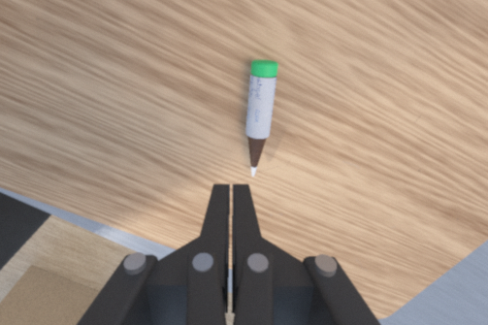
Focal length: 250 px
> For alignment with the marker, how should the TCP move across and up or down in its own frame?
19 mm right; 13 mm up.
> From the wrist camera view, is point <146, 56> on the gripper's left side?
Yes.
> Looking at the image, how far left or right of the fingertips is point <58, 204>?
152 mm left.
